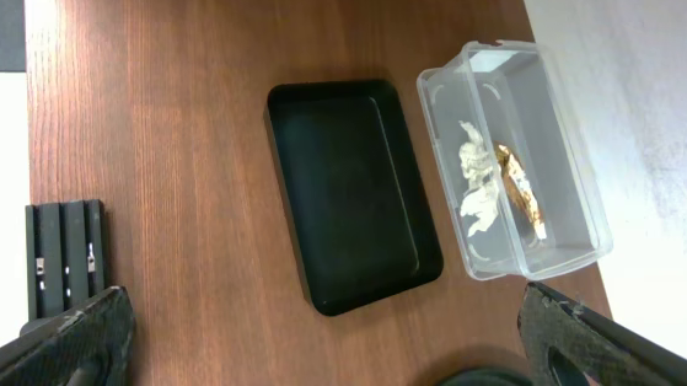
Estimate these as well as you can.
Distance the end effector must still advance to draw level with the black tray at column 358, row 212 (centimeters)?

~36.4 cm.

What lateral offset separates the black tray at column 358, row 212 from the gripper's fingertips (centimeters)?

Right 3.5 cm.

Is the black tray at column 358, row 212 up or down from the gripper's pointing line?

Down.

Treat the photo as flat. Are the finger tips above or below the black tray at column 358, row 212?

Below.

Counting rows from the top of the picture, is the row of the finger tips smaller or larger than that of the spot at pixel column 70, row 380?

Smaller.

